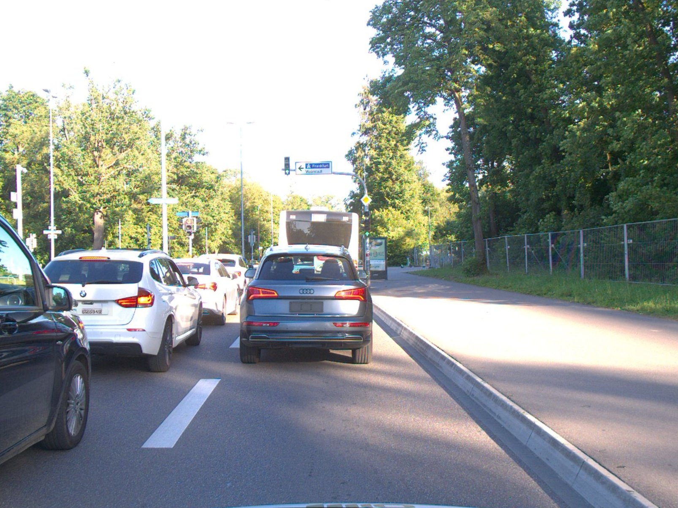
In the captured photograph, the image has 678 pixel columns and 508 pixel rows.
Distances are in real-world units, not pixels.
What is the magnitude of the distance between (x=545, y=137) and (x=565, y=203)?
11.9 feet

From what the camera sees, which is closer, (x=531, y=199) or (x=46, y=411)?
(x=46, y=411)

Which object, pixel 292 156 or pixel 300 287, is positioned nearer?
pixel 300 287

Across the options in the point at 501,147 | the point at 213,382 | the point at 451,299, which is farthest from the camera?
the point at 501,147

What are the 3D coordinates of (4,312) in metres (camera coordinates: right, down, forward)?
(-2.01, 0.33, 4.08)

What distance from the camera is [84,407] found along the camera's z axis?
17.8ft

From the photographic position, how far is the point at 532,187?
33.3 meters

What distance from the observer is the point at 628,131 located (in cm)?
2394

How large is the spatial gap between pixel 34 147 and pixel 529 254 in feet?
183

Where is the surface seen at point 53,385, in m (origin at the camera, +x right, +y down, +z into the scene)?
(-2.01, 0.88, 4.78)

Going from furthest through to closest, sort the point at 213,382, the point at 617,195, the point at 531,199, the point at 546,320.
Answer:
the point at 531,199 → the point at 617,195 → the point at 546,320 → the point at 213,382

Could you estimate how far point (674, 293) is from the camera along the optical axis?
54.7 feet

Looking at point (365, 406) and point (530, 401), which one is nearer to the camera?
point (530, 401)

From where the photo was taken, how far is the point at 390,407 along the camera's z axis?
23.1 ft

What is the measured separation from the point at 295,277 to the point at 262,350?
1.22 meters

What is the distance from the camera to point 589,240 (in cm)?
2772

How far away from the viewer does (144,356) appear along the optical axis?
8.88m

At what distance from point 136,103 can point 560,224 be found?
40874 millimetres

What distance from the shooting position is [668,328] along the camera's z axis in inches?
453

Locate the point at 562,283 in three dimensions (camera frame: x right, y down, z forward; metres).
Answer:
(7.55, 0.94, 23.24)

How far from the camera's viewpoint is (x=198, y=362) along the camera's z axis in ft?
31.9

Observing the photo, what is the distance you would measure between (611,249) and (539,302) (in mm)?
8717

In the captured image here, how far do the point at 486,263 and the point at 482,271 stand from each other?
7.43 metres
